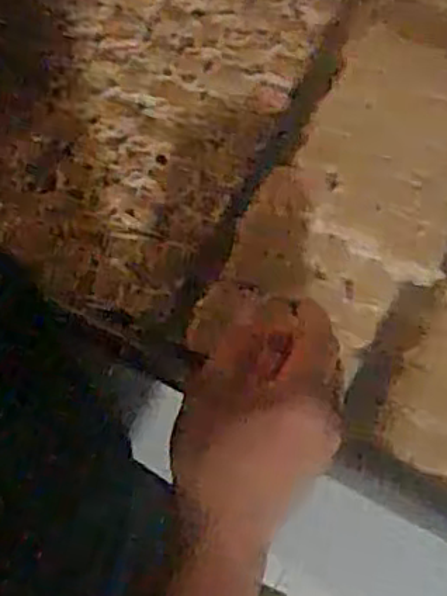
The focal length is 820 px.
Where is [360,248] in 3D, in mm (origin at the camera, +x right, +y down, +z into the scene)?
(94, -35, 562)

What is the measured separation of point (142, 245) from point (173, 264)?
0.026 meters

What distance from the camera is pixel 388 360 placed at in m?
0.581

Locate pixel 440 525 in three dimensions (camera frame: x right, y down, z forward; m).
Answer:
(0.138, 0.143, 0.539)

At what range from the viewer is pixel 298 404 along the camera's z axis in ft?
1.446

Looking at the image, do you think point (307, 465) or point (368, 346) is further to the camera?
point (368, 346)

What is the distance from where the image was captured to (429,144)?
0.554 meters

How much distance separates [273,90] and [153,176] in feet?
0.360

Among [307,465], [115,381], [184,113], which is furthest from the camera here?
[184,113]

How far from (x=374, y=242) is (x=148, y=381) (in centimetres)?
17.9

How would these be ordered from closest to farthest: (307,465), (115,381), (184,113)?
1. (307,465)
2. (115,381)
3. (184,113)

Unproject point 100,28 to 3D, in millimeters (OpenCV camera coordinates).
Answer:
(-93, -203, 601)

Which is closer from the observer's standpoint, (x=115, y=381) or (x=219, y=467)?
(x=219, y=467)

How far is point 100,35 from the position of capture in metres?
0.602

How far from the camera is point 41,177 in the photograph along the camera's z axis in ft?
1.908

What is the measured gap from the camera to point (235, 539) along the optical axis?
43.9 centimetres

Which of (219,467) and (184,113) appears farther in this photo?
(184,113)

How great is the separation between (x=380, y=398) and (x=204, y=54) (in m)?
0.282

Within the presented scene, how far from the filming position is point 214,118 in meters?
0.594

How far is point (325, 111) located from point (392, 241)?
0.101 metres

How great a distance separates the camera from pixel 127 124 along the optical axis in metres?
0.593

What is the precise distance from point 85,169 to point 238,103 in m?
0.122

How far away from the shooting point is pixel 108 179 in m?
0.585
